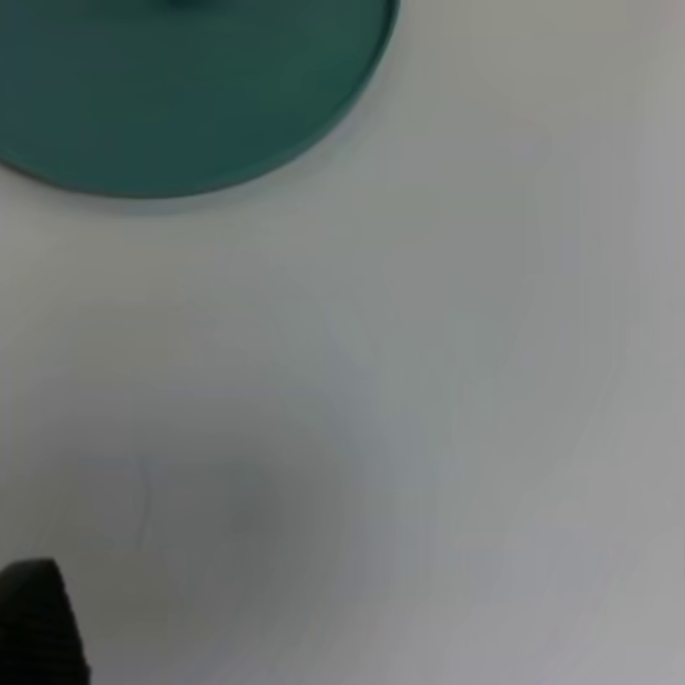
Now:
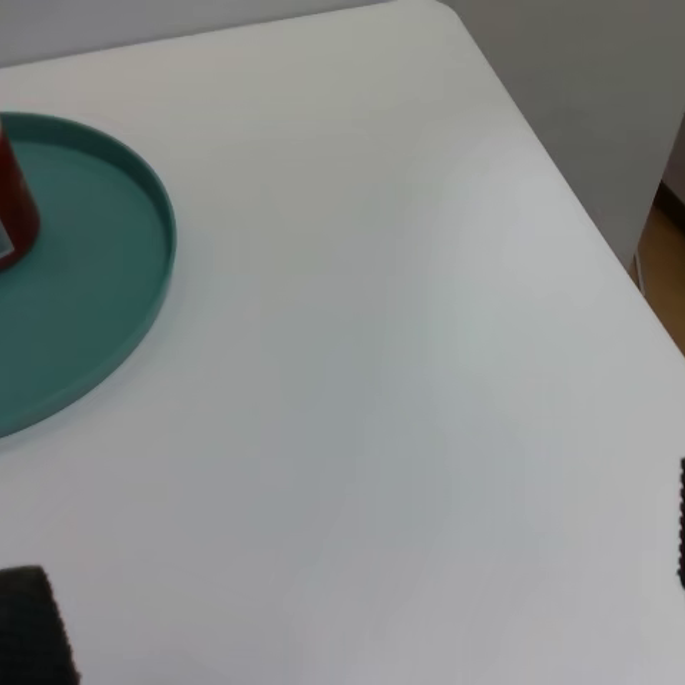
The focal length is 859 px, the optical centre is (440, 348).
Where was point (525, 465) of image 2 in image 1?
out of view
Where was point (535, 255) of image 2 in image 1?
out of view
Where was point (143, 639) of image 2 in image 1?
[301, 458]
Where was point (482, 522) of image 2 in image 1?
[676, 413]
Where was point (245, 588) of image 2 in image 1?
[408, 428]
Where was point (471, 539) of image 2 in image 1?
[659, 430]
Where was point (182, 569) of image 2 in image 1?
[346, 393]
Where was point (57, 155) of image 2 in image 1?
out of view
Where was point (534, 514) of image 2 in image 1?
out of view
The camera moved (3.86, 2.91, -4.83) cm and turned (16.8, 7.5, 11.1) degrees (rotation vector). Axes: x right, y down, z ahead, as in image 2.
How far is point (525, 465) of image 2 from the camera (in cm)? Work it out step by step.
In image 1: out of view, so can't triangulate
Depth ~ 36.1 cm
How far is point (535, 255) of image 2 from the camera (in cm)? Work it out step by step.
In image 1: out of view, so can't triangulate
Depth ~ 44.1 cm
